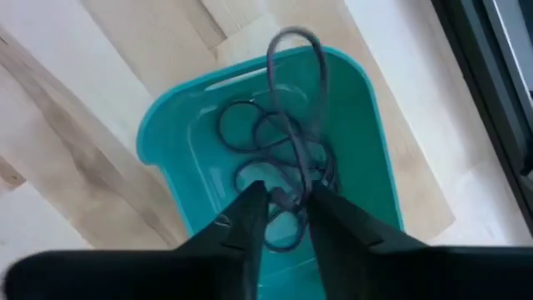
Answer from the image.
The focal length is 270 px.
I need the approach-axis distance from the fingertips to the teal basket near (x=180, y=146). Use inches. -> 2.1
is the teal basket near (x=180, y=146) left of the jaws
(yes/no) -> yes
